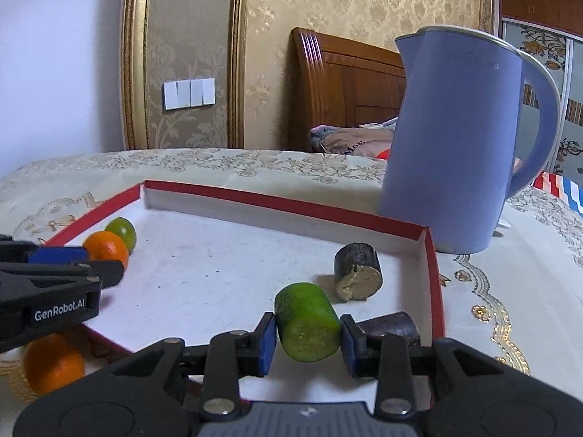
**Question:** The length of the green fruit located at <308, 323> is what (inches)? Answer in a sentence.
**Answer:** The estimate for the length of the green fruit located at <308, 323> is 1.5 inches.

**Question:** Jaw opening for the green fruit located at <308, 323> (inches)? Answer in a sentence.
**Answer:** To grasp the green fruit located at <308, 323>, the gripper must open about 1.0 inches.

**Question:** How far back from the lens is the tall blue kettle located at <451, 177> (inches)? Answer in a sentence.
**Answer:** The depth at the tall blue kettle located at <451, 177> is 10.5 inches.

